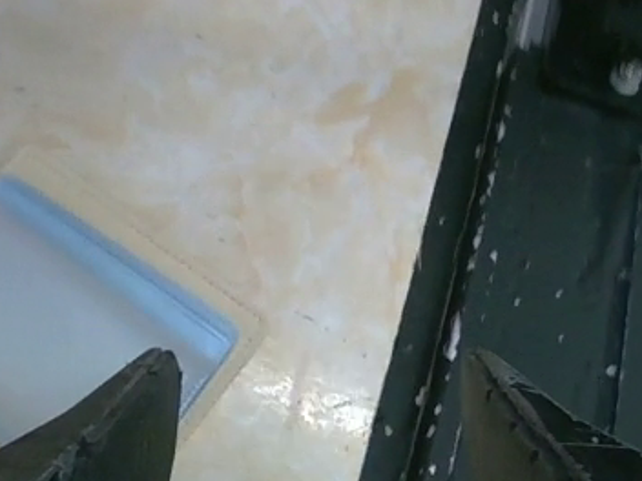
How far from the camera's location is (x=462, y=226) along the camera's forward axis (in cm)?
29.9

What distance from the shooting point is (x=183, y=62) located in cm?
30.6

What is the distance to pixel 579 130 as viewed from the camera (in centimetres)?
32.8

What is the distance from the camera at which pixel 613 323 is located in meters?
0.287

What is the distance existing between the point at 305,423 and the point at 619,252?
14.1 centimetres

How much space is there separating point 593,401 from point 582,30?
0.166 meters

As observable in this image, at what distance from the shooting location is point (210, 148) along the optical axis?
0.954 feet

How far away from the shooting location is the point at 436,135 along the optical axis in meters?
0.316

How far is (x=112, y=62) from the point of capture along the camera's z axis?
0.300 meters

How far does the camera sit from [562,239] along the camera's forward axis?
11.83 inches

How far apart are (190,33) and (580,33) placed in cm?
16.7

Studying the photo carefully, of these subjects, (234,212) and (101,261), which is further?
(234,212)

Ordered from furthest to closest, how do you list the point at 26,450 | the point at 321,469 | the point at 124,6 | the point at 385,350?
the point at 124,6 → the point at 385,350 → the point at 321,469 → the point at 26,450

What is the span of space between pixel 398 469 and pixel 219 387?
63mm

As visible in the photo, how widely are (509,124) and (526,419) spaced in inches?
9.24

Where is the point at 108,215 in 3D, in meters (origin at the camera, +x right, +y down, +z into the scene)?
(-0.073, -0.008, 0.270)

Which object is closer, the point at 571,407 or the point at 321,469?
the point at 321,469

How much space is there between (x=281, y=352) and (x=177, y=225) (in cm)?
5.8

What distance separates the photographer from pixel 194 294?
262 millimetres

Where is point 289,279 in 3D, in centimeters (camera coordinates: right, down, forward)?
(-1.1, 1.4, 27.3)

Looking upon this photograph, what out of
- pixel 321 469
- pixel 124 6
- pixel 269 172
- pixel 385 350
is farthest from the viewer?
pixel 124 6

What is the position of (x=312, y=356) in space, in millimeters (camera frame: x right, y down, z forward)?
(-3, 39, 262)

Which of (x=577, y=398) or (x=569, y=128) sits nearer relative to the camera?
(x=577, y=398)
